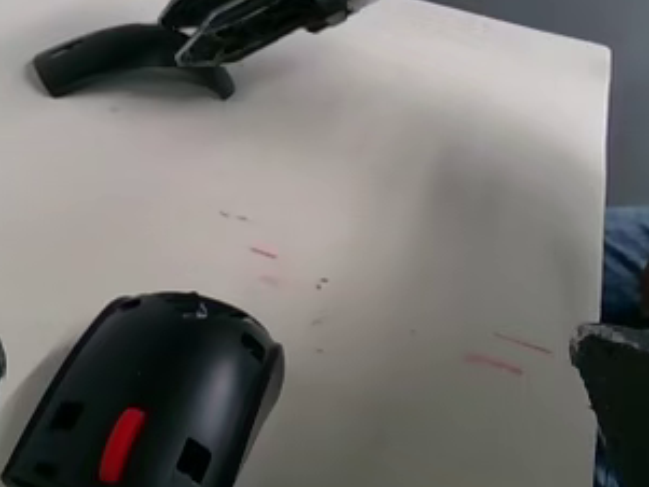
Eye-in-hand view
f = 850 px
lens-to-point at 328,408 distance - 27 cm.
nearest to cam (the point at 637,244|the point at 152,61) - The point at 152,61.
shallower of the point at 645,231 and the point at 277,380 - The point at 277,380.
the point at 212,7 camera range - 47 cm.
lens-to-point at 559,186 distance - 46 cm.
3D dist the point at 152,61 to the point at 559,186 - 23 cm.
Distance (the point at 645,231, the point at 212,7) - 70 cm.
